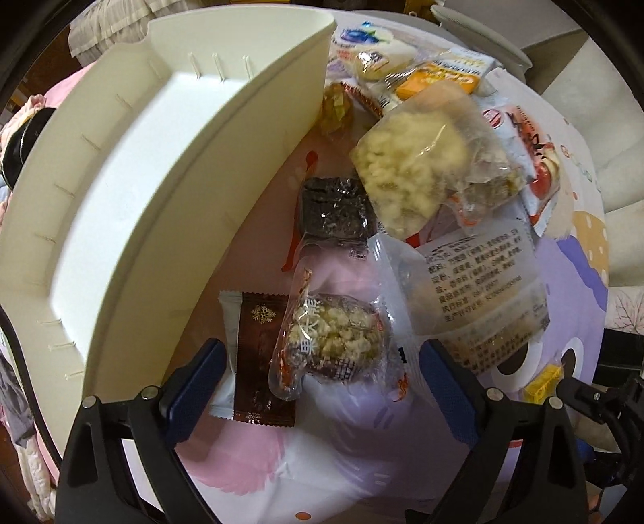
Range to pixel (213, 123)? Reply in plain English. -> 7.1 cm or so.
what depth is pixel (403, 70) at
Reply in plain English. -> Approximately 12.2 cm.
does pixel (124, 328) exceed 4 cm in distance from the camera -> yes
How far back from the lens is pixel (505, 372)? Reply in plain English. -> I'd say 14.0 cm.
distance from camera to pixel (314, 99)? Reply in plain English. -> Roughly 13.0 cm.
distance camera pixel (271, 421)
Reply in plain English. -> Its depth is about 12.9 cm.
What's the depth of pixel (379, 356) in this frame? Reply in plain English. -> I'd say 12.2 cm.
